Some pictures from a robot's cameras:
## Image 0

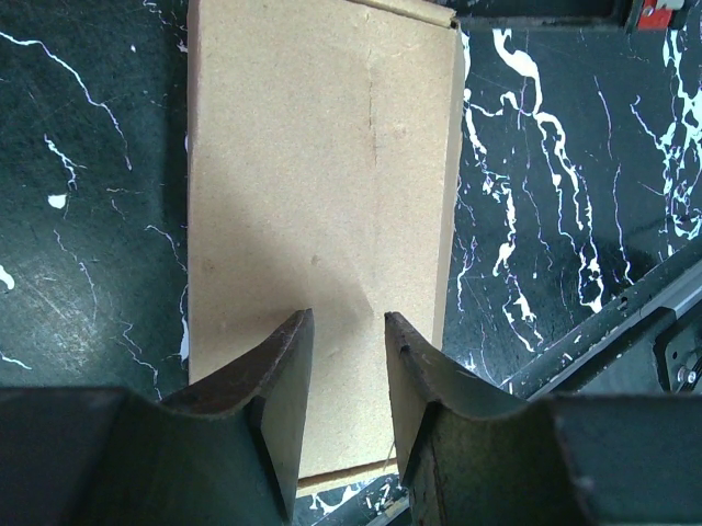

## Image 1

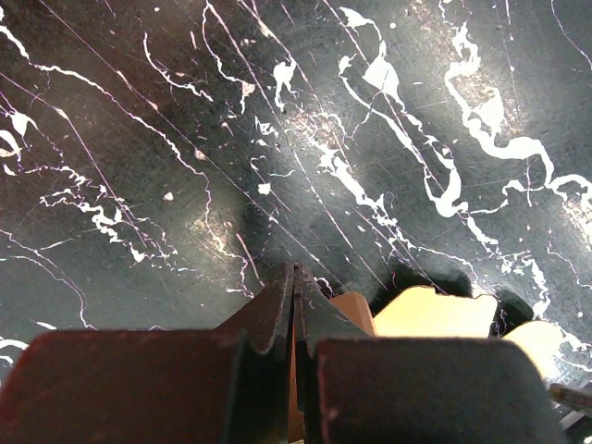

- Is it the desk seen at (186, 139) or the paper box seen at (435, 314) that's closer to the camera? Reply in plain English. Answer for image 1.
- That's the desk.
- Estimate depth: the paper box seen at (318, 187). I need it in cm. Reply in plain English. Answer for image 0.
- I'd say 14.5 centimeters.
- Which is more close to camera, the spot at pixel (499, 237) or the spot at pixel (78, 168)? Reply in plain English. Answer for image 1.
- Should be the spot at pixel (78, 168).
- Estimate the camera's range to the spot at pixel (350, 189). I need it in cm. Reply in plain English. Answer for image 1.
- Depth: 19.1 centimeters.
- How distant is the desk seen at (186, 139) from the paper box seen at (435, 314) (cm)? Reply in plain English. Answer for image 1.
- Close to 16.7 centimeters.
